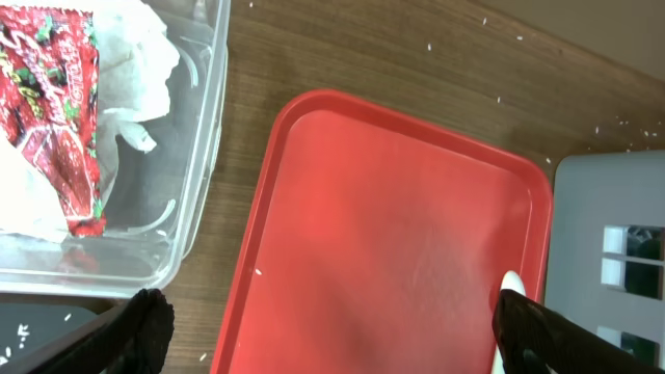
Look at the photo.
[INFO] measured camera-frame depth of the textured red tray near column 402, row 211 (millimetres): 314
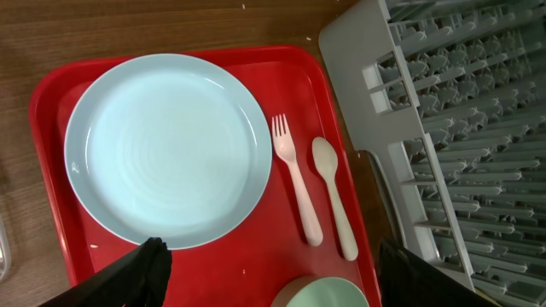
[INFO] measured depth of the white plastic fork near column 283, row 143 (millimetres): 320
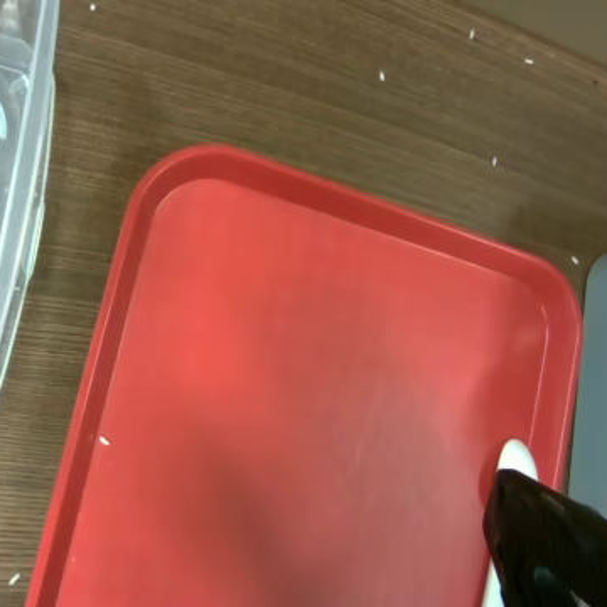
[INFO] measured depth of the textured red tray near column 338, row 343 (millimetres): 314
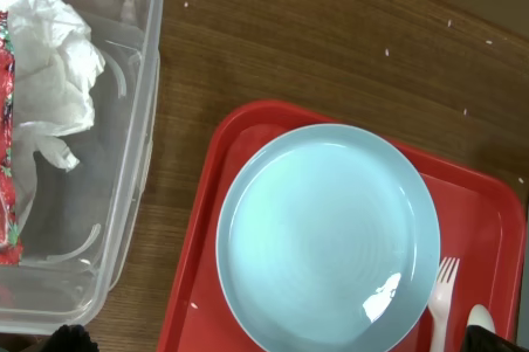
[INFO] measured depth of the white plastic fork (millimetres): 327
